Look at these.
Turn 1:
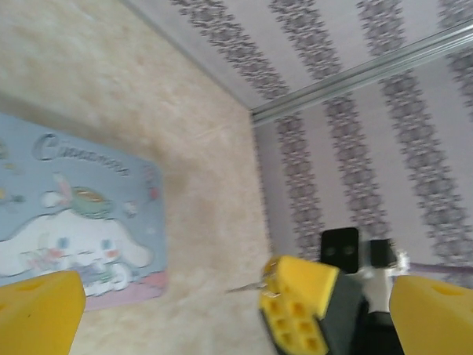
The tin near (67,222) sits 8.5 inches from the camera.
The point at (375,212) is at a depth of 25.9 inches.
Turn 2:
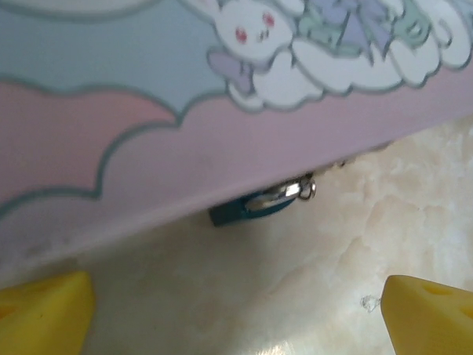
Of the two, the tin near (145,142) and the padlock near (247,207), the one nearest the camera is the tin.
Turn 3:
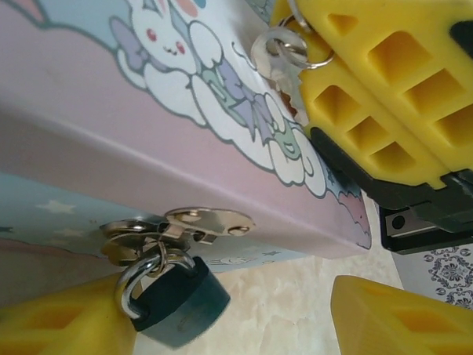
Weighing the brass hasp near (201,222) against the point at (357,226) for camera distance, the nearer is the brass hasp near (201,222).
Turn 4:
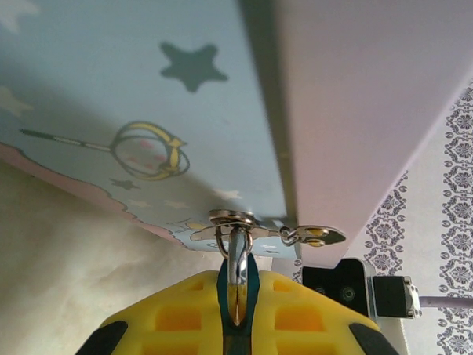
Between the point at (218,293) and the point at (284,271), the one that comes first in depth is the point at (218,293).
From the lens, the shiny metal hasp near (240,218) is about 3.4 inches away.
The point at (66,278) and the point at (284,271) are 22.6 inches apart.
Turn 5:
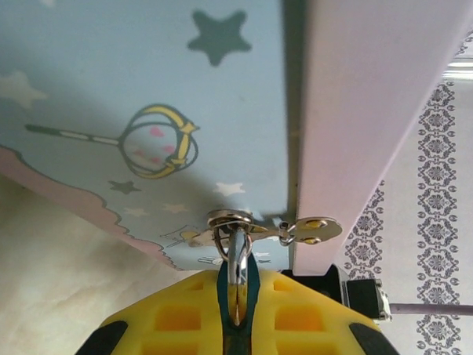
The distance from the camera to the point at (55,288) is 4.2 inches.
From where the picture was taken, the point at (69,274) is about 4.5 inches away.
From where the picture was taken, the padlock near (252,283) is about 3.2 inches away.
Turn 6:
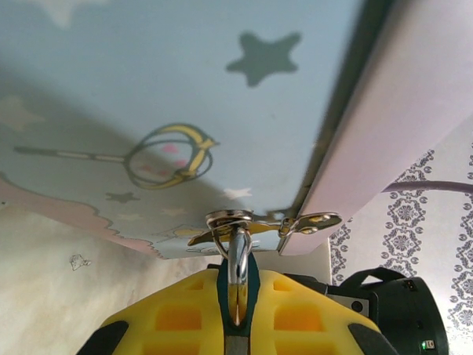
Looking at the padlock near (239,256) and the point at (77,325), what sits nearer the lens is the padlock near (239,256).
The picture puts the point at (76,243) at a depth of 5.4 inches.
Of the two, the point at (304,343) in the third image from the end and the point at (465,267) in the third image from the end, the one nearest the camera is the point at (304,343) in the third image from the end.
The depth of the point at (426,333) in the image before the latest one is 22.0 inches.
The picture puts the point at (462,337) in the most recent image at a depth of 23.1 inches.
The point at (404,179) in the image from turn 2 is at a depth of 6.7 inches.
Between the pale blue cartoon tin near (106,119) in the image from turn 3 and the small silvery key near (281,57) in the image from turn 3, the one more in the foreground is the pale blue cartoon tin.
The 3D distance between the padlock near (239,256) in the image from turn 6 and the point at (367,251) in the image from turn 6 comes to 24.1 inches.
